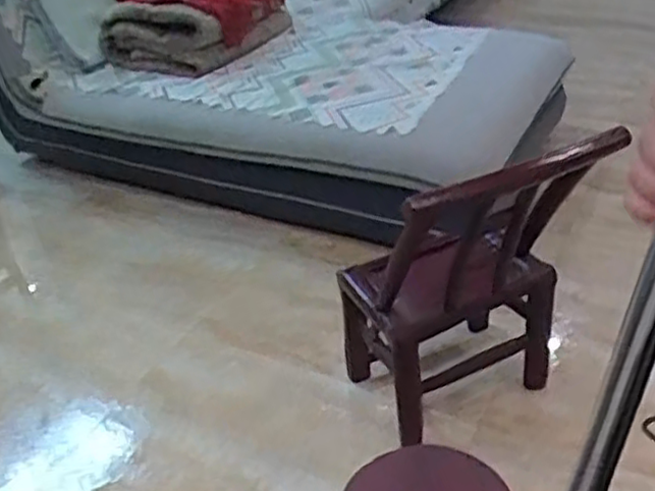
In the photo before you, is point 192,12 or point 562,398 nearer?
point 562,398

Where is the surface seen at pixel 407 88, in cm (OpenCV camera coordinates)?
(22.8, -44.5, 206.9)

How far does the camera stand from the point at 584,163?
1.176 m

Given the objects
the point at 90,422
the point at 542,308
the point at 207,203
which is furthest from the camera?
the point at 207,203

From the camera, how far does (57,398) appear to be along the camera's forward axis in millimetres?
1869

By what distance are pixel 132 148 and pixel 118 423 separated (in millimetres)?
1023

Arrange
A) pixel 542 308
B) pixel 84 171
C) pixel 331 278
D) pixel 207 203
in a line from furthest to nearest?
pixel 84 171, pixel 207 203, pixel 331 278, pixel 542 308

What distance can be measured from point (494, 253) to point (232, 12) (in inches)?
44.34

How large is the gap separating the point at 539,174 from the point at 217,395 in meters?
0.975

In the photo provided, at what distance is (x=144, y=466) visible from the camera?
1.631 meters

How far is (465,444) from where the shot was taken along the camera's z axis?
1.599m

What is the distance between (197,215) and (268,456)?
3.111 feet

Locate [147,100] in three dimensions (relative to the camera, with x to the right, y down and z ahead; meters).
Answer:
(-0.561, -0.452, 2.311)

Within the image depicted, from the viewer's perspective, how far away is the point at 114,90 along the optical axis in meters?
2.348

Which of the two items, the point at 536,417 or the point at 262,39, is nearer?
the point at 536,417

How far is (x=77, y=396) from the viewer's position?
1.867 metres

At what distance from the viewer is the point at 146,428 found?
172.7 cm

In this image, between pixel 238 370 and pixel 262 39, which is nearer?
pixel 238 370

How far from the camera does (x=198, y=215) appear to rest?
233.3 centimetres

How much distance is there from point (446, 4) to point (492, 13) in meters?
0.238

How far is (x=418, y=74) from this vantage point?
214.4 centimetres

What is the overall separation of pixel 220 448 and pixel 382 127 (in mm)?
884

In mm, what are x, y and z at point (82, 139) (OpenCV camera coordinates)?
(-840, -365, 2548)
